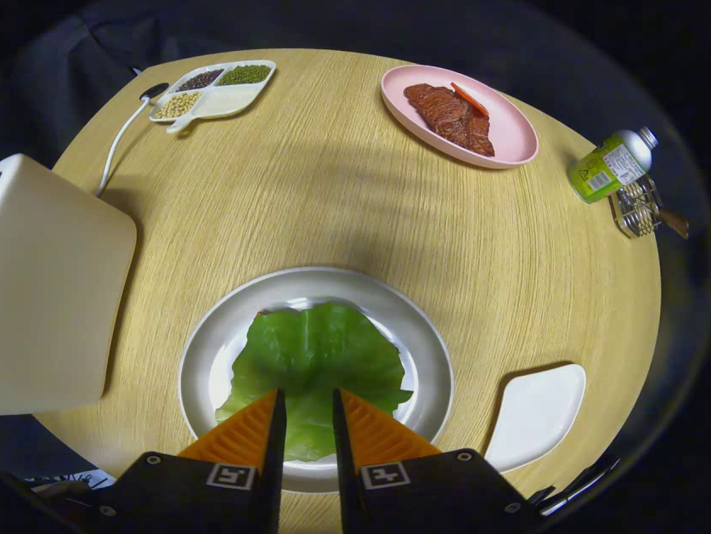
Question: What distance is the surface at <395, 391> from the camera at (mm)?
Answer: Roughly 174 mm.

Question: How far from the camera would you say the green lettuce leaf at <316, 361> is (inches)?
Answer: About 7 in.

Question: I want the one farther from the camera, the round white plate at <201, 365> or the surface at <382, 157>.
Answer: That's the surface at <382, 157>.

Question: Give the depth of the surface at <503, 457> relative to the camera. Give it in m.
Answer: Roughly 0.19 m from the viewpoint.

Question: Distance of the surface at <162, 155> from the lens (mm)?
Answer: Maybe 246 mm.

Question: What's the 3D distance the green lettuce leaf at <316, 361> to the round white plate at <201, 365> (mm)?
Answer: Straight line: 93 mm.

